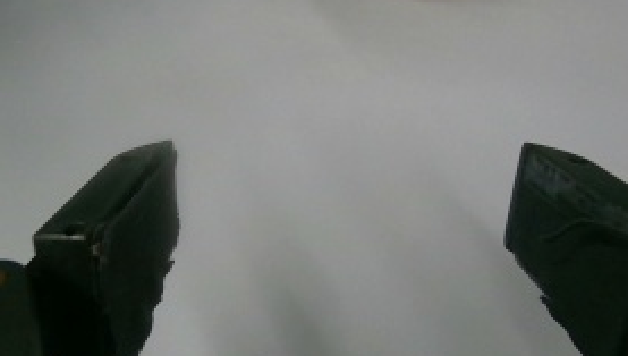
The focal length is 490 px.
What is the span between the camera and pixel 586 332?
81 mm

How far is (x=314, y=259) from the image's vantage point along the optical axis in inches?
7.51

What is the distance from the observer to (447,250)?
191 mm

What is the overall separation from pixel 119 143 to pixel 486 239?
0.166 m

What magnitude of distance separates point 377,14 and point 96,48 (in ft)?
0.522

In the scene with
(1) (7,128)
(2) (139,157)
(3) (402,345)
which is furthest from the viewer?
(1) (7,128)

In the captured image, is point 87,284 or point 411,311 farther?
point 411,311

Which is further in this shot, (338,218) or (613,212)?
(338,218)

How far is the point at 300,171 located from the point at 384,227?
4.4 centimetres

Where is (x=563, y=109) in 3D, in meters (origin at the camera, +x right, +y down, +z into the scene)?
(0.115, -0.032, 0.230)

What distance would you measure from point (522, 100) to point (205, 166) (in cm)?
15.1

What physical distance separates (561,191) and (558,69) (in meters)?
0.186

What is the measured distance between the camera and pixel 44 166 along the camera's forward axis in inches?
8.70

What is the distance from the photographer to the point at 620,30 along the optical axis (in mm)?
261

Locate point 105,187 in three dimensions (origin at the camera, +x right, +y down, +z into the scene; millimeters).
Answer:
(-34, 1, 79)

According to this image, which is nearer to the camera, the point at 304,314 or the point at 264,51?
the point at 304,314

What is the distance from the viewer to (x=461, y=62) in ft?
0.822

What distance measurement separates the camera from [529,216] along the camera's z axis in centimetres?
9.6

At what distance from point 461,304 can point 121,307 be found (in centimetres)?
13.5

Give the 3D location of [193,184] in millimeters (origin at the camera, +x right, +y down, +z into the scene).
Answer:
(-52, 3, 212)

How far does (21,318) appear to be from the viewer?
0.060 meters

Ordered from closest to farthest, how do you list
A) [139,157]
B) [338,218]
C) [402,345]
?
[139,157] → [402,345] → [338,218]

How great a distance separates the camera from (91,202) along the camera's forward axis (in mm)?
74
